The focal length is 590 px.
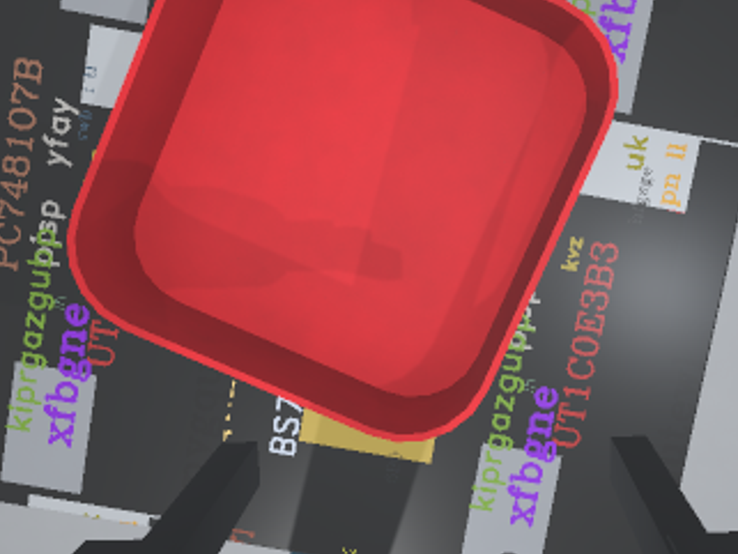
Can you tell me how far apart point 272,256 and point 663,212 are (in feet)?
0.73

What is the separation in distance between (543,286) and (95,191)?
0.23 m

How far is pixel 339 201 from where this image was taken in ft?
1.09

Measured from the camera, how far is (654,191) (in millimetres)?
306

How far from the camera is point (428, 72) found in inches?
12.30

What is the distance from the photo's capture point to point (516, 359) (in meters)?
0.33

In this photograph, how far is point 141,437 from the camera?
0.38 meters

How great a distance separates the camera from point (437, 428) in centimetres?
29.0

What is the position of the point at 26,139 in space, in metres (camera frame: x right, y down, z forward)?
(-0.187, -0.078, 0.356)

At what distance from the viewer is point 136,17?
336mm

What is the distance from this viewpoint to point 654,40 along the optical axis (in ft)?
0.96

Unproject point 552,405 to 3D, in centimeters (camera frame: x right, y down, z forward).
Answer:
(10.8, 7.5, 33.4)
